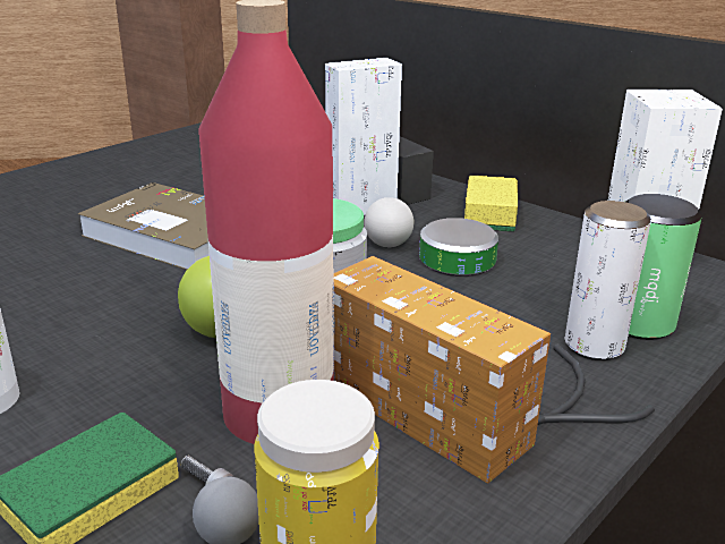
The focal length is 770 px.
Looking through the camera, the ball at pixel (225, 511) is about 46.8 cm away.
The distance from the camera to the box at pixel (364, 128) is 91.8 cm.
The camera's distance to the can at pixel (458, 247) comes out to 81.1 cm.
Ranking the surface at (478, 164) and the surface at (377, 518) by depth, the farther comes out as the surface at (478, 164).
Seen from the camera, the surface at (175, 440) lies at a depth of 58.1 cm.
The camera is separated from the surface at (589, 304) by 66.4 cm.
